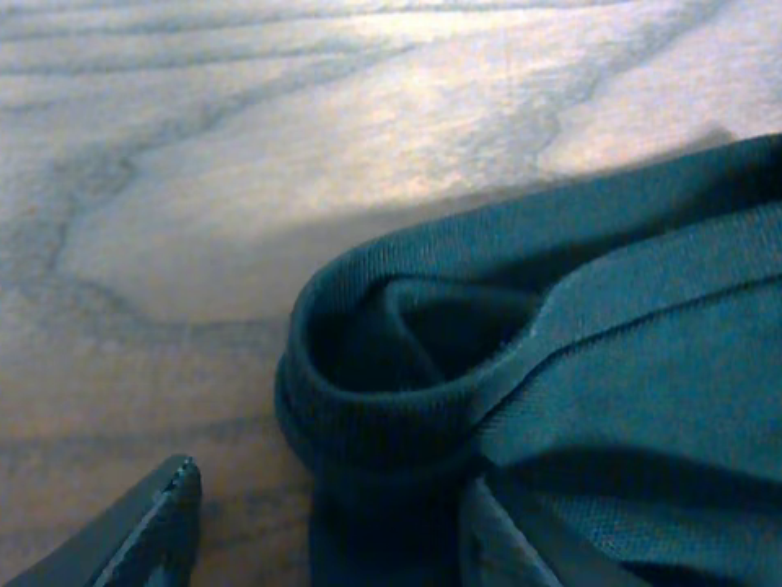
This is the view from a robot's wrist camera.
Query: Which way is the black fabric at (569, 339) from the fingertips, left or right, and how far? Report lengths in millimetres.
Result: right by 48 mm
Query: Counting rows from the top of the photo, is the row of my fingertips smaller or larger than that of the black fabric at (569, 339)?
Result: larger
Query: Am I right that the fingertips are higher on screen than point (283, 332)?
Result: no
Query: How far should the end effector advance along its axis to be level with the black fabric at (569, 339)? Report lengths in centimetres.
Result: 1.5 cm
